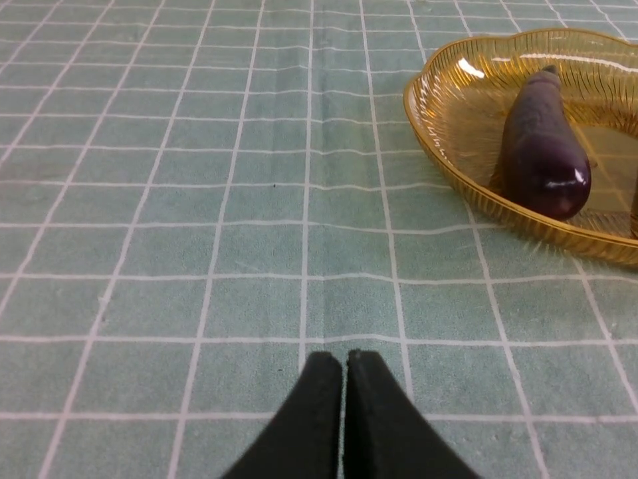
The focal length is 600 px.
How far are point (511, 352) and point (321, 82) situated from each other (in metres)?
0.270

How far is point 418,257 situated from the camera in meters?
0.313

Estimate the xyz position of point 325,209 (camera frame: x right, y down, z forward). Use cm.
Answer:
(0.4, -1.7, 34.3)

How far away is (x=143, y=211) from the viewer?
337 mm

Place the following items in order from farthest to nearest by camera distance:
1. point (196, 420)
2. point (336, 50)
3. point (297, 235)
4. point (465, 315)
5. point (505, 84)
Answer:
1. point (336, 50)
2. point (505, 84)
3. point (297, 235)
4. point (465, 315)
5. point (196, 420)

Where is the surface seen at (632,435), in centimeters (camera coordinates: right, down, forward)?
(12.7, 7.9, 24.0)

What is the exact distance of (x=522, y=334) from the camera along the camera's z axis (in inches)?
10.87

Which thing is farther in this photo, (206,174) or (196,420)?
(206,174)

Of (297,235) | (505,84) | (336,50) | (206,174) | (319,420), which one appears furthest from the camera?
(336,50)

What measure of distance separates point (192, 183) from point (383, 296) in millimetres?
139

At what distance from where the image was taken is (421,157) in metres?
0.384

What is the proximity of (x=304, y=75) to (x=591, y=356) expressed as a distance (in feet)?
0.987

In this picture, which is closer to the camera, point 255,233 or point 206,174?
point 255,233

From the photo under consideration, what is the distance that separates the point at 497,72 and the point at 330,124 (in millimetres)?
130

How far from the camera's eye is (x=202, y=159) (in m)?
0.377

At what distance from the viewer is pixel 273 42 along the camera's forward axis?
0.512 m

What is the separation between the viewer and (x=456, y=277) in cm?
30.2

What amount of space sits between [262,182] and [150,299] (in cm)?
10.6

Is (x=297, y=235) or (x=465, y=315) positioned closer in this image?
(x=465, y=315)

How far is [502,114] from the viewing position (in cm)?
42.5

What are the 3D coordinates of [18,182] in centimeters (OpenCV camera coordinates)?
(-17.4, -3.3, 35.5)

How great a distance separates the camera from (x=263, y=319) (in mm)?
280

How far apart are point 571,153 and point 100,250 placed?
25.0 cm
